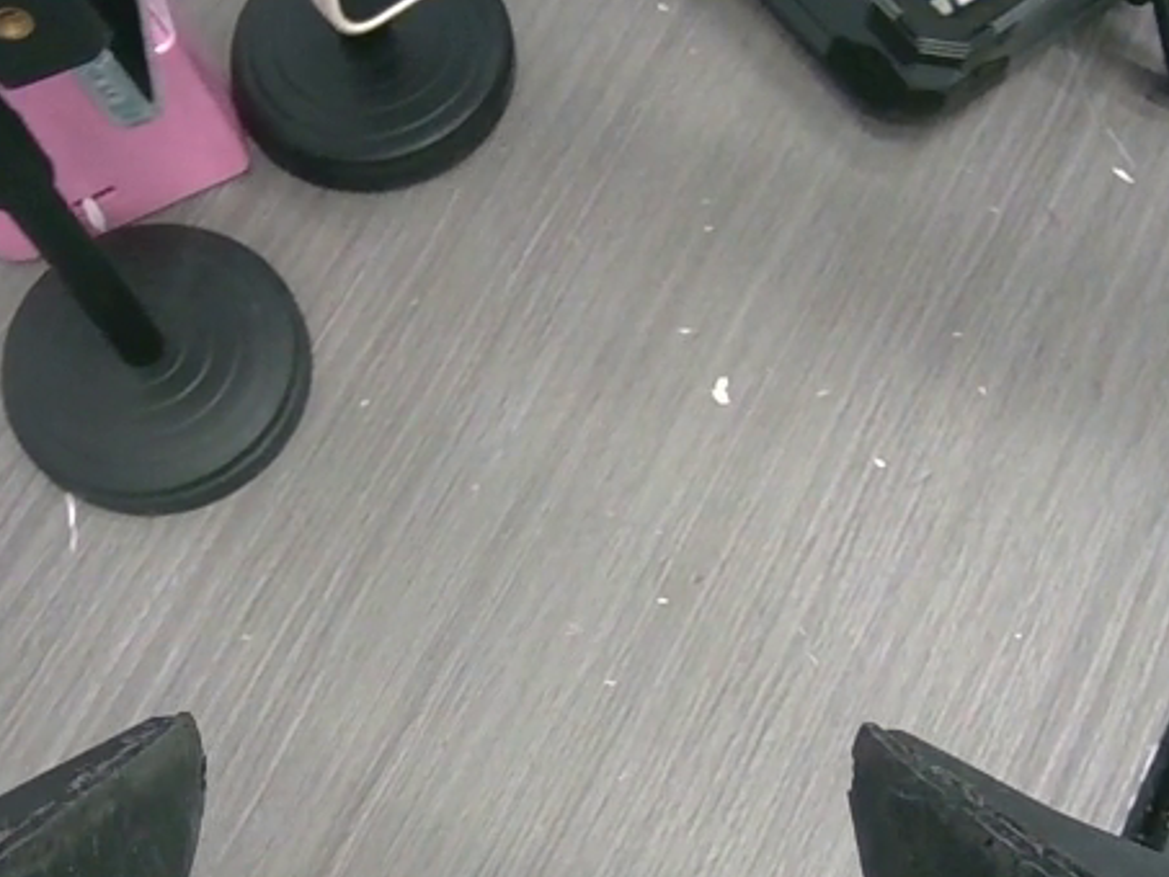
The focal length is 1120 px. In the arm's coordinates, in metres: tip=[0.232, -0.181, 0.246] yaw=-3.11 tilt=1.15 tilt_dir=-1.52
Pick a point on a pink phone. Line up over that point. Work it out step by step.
Pink phone: at (181, 143)
Where the gripper would land: (557, 848)
Error right in the image ≈ -0.135 m
Error up in the image ≈ 0.251 m
Image right, in the arm's axes = (cos(yaw), sin(yaw)) = (cos(-3.11), sin(-3.11)) = (-1.000, -0.032)
Image up, in the arm's axes = (-sin(yaw), cos(yaw)) = (0.032, -1.000)
Move = error right × image right + error up × image up = -0.135 × (-1.000, -0.032) + 0.251 × (0.032, -1.000) = (0.143, -0.247) m
Goal = tip + move = (0.232, -0.181) + (0.143, -0.247) = (0.375, -0.428) m
Length of the move = √(0.143² + (-0.247)²) = 0.285 m
Lined up to begin with (within 0.02 m)? 0.285 ≥ 0.02, so no
